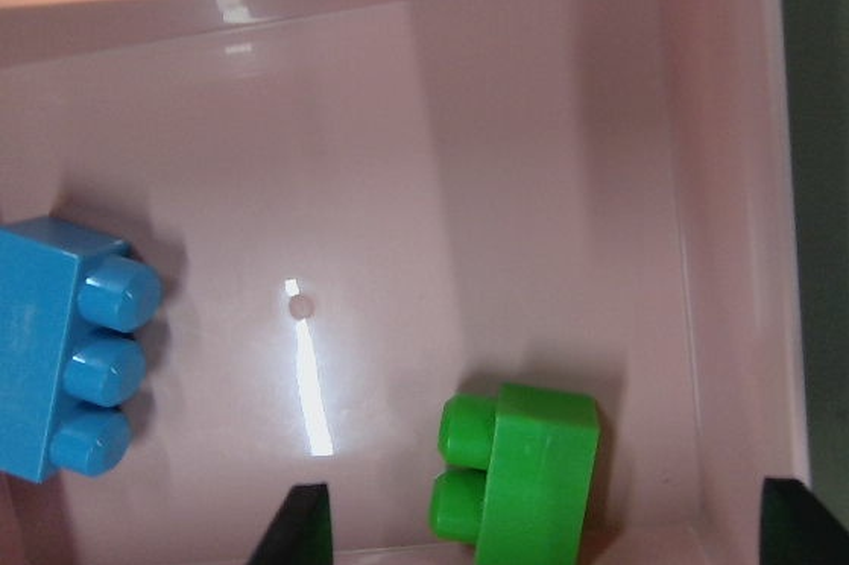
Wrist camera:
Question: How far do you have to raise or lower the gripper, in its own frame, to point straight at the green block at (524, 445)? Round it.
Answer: 3 cm down

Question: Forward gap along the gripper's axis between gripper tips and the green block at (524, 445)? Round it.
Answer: 11 cm

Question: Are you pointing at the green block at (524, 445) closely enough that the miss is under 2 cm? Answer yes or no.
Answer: No

